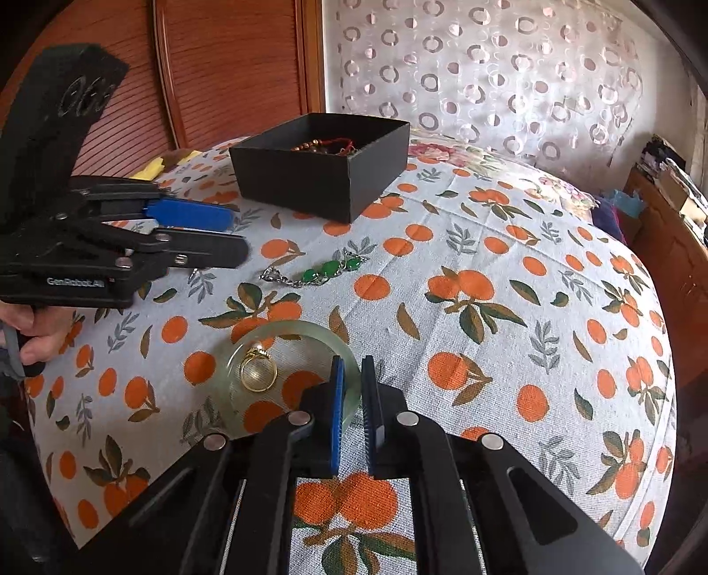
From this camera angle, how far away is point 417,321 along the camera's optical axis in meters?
0.148

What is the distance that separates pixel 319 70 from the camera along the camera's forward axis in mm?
1627

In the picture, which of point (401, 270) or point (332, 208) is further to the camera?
point (332, 208)

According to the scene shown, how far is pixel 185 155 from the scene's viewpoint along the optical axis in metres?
0.515

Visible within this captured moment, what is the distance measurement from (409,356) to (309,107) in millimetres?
1470

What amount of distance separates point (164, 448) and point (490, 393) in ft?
0.557

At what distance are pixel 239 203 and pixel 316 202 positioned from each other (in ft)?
0.302

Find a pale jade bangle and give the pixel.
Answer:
(283, 330)

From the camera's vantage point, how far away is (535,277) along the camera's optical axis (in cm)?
16.7

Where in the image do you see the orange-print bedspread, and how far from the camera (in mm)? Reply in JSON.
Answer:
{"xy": [509, 248], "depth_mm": 188}

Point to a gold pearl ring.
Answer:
(258, 374)

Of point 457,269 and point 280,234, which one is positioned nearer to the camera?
point 457,269

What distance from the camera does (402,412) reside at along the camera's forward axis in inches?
3.27

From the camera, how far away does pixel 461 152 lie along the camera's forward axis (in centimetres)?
100.9

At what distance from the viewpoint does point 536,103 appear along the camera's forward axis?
114.7 cm

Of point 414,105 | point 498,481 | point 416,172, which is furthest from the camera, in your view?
point 414,105

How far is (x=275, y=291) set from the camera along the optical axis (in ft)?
0.541

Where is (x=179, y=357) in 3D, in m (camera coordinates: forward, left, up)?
(0.135, 0.102, -0.035)

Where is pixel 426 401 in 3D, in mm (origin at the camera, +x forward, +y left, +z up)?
(119, -35, -49)

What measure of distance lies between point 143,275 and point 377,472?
0.110 m
